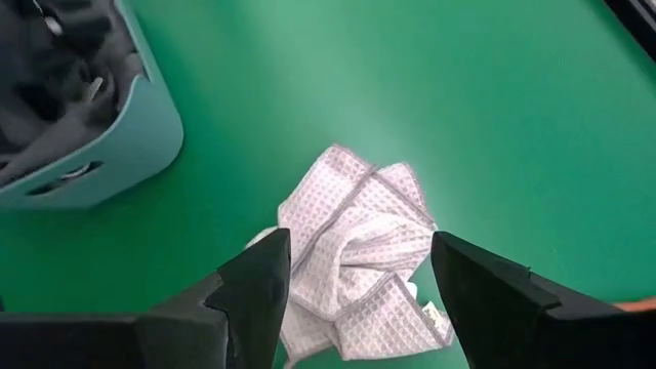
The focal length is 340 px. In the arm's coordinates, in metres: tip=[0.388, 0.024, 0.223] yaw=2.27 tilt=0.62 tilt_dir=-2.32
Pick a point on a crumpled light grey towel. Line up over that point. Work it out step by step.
Crumpled light grey towel: at (359, 251)
Where the gripper would land: (362, 261)
Gap right in the picture ≈ -0.003 m
Gap up in the picture ≈ 0.009 m
Picture right, in the arm's axes = (cos(yaw), sin(yaw)) = (cos(2.27), sin(2.27)) = (-0.644, 0.765)
Picture up, in the arm's axes = (-sin(yaw), cos(yaw)) = (-0.765, -0.644)
Move = gap right × picture right + gap up × picture up = -0.003 × (-0.644, 0.765) + 0.009 × (-0.765, -0.644) = (-0.005, -0.008) m
Target = tip + move = (0.388, 0.024) + (-0.005, -0.008) = (0.383, 0.016) m
Distance to move = √((-0.005)² + (-0.008)²) = 0.009 m
Lined up before the move (within 0.02 m)? 0.009 < 0.02, so yes
